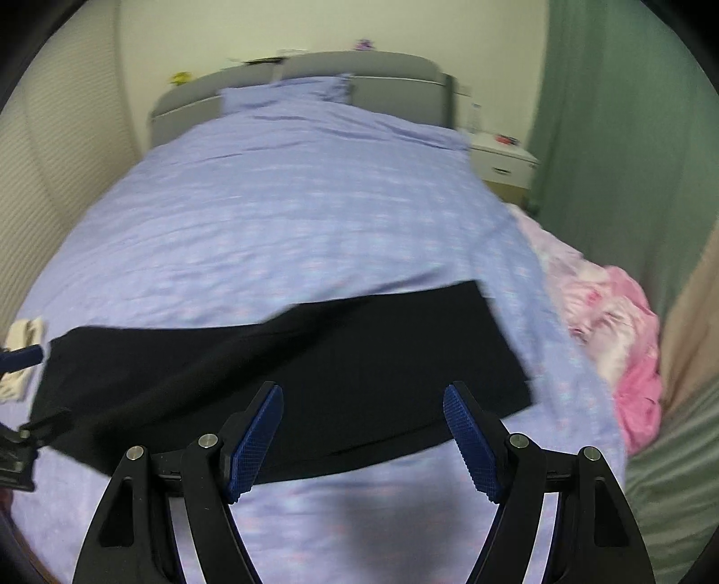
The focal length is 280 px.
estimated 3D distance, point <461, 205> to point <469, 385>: 48.2 centimetres.
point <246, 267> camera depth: 46.9 centimetres.
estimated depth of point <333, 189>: 65.5 centimetres.
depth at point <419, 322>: 39.7 centimetres.
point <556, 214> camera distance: 116.5 centimetres.
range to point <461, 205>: 63.4 centimetres.
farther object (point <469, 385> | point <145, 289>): Point <145, 289>.
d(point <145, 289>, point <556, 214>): 173.5 centimetres.
